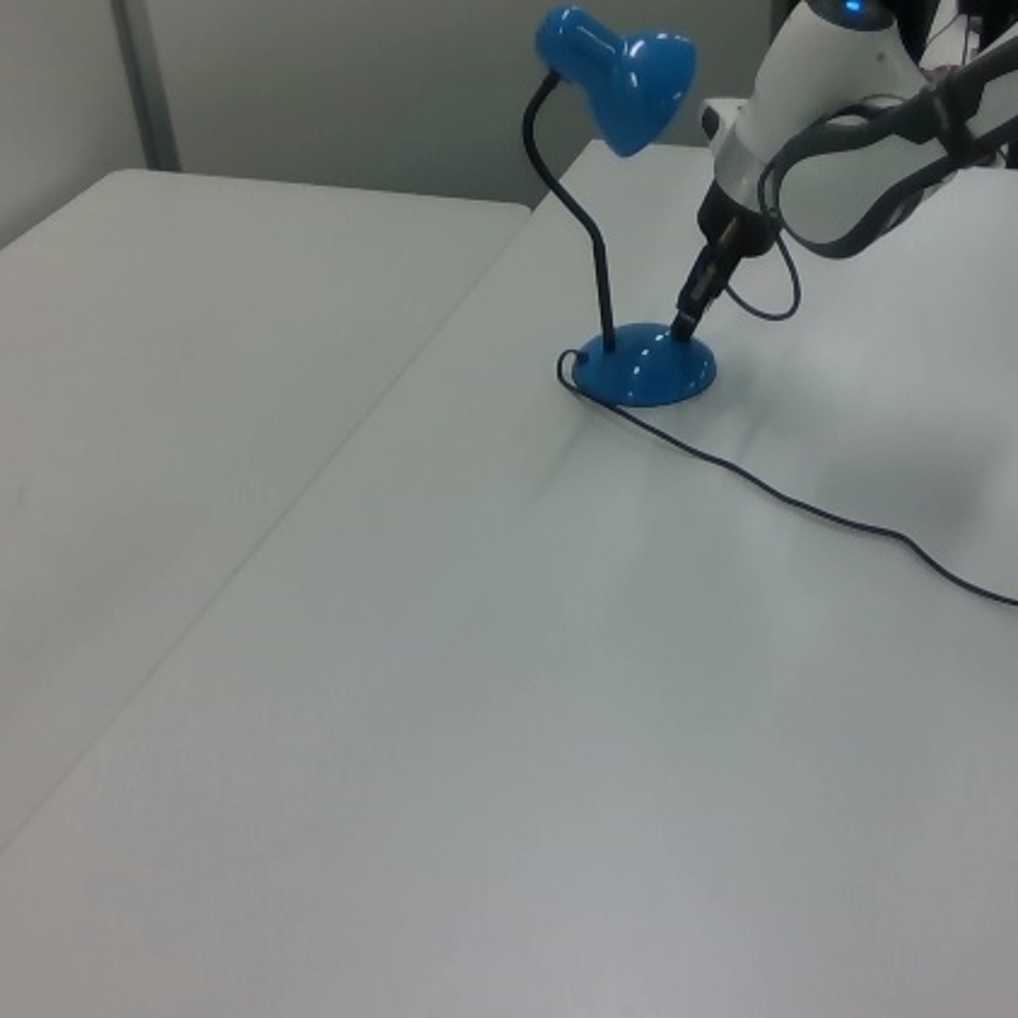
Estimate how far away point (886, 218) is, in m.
1.09
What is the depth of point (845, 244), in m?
1.12
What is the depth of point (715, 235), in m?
1.29
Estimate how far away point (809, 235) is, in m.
1.12
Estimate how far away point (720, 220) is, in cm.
128.2
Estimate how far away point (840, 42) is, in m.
1.13
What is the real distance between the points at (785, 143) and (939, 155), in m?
0.18
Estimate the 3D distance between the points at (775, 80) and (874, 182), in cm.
15.3
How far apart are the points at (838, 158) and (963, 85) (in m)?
0.10
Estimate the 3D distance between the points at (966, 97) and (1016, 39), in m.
0.05
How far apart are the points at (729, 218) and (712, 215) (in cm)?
1.8
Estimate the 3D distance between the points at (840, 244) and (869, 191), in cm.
5.0
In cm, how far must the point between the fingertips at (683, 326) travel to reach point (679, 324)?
1.9
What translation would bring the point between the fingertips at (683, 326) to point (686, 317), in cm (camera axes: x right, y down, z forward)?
-0.1, -0.5, -2.7
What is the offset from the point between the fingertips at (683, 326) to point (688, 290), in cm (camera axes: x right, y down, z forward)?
-0.9, -1.7, -10.7
